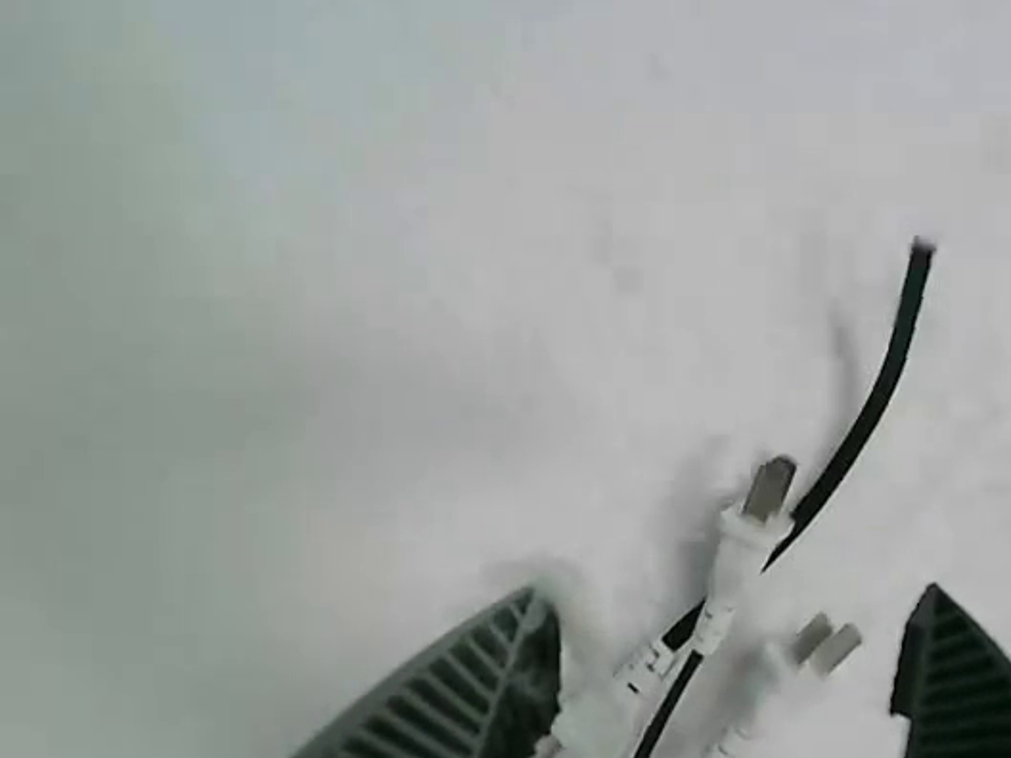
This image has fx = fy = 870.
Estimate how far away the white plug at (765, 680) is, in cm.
22.6
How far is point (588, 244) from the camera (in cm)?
20.3
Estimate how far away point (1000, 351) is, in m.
0.192
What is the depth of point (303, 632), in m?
0.234
